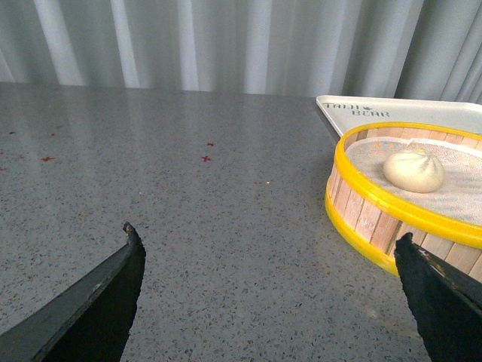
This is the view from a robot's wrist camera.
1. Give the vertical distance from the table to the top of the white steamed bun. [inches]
approx. 2.4in
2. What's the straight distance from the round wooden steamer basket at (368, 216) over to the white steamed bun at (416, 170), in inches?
approx. 4.0in
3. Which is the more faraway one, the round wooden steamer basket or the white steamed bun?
the white steamed bun
